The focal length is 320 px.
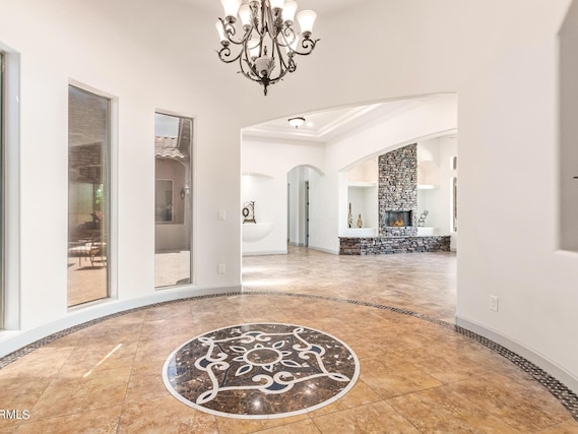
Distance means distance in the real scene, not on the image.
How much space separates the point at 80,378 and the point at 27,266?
1.20 meters

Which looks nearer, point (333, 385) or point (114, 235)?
point (333, 385)

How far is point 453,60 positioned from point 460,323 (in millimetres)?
2661

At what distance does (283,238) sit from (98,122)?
6229 mm

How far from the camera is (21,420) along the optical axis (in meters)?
1.75

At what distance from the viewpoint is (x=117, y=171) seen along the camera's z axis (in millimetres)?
3641

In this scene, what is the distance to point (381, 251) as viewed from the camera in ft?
30.0

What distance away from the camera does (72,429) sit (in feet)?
5.51

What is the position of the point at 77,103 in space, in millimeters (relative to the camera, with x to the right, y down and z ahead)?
(-2232, -1201, 3318)

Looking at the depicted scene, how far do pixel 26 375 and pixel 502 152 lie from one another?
4.15m

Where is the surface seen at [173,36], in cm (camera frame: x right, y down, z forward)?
(-145, -227, 396)

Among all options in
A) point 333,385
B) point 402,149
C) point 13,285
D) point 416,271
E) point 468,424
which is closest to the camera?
point 468,424

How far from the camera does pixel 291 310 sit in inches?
150

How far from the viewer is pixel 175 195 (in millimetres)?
4235

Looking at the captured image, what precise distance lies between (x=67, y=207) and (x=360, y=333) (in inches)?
125

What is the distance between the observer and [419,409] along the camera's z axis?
1904 mm

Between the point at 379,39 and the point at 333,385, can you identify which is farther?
the point at 379,39

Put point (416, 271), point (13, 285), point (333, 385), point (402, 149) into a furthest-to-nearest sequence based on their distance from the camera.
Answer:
point (402, 149)
point (416, 271)
point (13, 285)
point (333, 385)

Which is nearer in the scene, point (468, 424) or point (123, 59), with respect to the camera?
point (468, 424)

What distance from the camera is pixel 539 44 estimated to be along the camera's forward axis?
2.49 meters

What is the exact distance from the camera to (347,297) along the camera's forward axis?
4445 mm

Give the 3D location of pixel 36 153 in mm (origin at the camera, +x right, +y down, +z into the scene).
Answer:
(-2260, -562, 2800)

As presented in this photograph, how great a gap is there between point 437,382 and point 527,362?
0.88 metres
